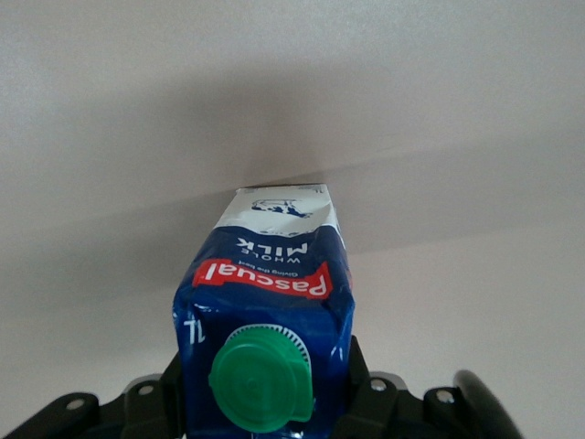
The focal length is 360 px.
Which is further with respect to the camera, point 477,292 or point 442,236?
point 477,292

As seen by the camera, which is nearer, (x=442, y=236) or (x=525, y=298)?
(x=442, y=236)

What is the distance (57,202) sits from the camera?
309mm

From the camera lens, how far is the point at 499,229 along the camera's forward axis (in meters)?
0.314

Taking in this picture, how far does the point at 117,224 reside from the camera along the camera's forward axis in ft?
1.044

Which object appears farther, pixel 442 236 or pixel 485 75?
pixel 442 236

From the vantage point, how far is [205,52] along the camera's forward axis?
0.255 metres

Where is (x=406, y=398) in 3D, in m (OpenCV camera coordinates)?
(0.036, 0.057, 0.112)

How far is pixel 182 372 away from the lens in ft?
0.397

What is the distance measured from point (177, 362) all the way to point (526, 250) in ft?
1.053

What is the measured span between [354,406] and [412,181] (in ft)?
0.747

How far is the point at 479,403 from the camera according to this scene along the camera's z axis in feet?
0.328

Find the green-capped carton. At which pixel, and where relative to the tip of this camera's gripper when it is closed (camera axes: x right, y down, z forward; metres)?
(266,284), offset (0.001, -0.038, -0.045)

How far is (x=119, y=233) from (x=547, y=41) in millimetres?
375

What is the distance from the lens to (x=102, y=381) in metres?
0.409

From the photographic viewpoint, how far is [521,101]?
0.266 meters

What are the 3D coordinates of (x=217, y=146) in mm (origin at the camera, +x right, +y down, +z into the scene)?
(-63, -60, 286)

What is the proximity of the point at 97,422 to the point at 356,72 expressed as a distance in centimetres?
25.2
